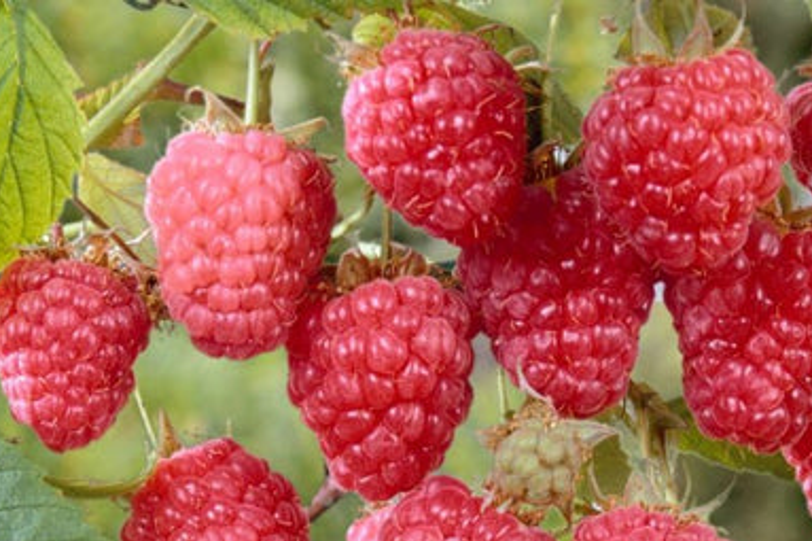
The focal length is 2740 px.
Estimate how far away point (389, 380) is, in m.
0.294
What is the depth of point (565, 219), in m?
0.297
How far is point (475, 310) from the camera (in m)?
0.305
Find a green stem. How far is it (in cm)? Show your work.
Location: (145, 83)
Endpoints: (83, 145), (206, 18)
Span in the image = √((206 − 83)² + (145 − 18)²) = 177 px
True span ≈ 2.0 cm
Depth = focal length × true span / span in the image = 2740 × 2.0 / 177 = 31.0 cm
